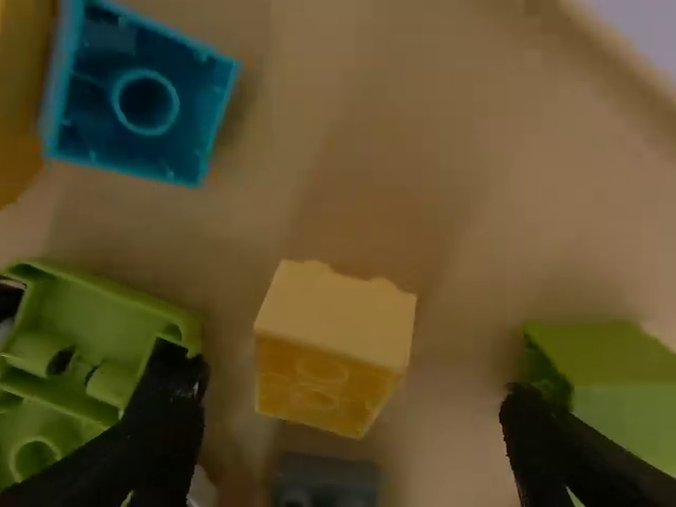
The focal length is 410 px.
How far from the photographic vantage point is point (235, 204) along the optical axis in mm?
115

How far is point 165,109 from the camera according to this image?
9.4cm

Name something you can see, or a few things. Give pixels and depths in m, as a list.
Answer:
- yellow block (333,342): 0.087 m

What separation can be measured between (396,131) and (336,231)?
0.031 m

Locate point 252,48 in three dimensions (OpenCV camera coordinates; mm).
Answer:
(-24, -53, 104)

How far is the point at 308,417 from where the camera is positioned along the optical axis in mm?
104

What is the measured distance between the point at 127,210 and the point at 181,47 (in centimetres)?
5.1

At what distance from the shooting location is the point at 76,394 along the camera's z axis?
0.109 meters

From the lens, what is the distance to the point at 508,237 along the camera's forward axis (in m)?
0.110

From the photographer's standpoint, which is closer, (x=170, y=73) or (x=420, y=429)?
(x=170, y=73)

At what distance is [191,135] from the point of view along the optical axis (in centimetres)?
9.9

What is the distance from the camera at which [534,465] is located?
8.1 centimetres

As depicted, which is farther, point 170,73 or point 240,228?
point 240,228

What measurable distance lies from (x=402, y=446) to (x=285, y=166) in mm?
92

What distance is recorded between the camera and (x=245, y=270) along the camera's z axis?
0.120 m

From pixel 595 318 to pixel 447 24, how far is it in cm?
8.7

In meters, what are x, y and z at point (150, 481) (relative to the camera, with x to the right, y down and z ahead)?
(-0.038, 0.044, 0.079)
